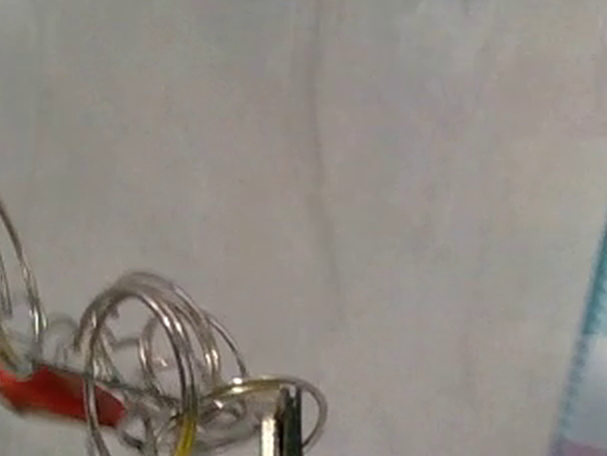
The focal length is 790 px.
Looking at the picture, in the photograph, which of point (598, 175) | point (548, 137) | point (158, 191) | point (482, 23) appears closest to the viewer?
point (158, 191)

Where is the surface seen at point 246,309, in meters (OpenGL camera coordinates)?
(-0.026, -0.037, -0.357)

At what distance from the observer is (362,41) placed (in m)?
0.405

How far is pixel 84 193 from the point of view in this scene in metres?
0.295

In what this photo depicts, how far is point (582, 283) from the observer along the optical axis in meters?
0.597

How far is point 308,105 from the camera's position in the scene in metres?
0.379

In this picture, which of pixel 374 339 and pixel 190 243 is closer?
pixel 190 243

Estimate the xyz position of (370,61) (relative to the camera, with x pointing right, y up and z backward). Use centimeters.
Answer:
(3.4, 8.5, -41.1)

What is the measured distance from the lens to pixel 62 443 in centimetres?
29.2

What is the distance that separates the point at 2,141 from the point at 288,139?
0.140 metres

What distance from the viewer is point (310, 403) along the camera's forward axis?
387 mm

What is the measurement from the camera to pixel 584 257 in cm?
59.8

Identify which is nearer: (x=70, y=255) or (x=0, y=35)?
(x=0, y=35)

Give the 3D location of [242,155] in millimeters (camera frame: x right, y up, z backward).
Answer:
(-27, 32, -351)

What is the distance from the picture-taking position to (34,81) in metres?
0.279

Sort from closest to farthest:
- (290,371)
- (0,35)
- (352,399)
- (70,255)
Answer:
(0,35)
(70,255)
(290,371)
(352,399)

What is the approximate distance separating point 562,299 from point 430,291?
0.538 ft

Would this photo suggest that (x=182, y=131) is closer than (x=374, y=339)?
Yes

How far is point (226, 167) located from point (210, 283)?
51 millimetres

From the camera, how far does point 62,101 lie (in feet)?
0.942

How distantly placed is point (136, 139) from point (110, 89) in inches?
0.86

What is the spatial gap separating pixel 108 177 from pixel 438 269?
22.7cm

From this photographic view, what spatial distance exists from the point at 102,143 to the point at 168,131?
32 mm
